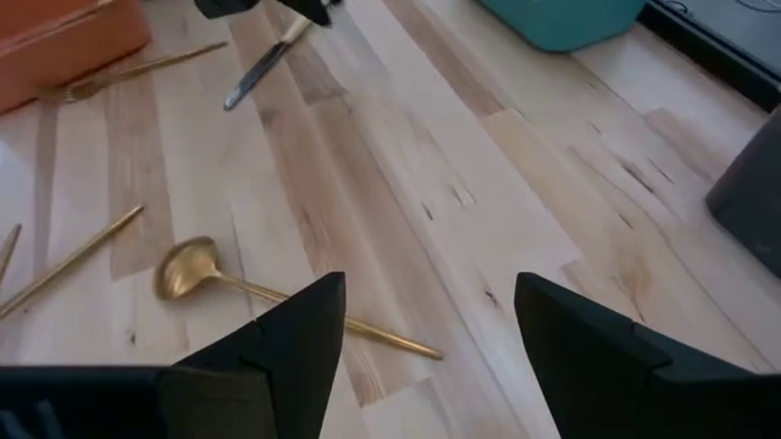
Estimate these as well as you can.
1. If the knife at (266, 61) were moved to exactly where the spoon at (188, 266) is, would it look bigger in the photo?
yes
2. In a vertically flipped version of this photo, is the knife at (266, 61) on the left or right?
left
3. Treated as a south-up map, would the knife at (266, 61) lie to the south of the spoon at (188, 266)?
yes
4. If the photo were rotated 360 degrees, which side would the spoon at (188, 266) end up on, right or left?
left
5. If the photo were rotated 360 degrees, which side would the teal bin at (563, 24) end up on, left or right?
right
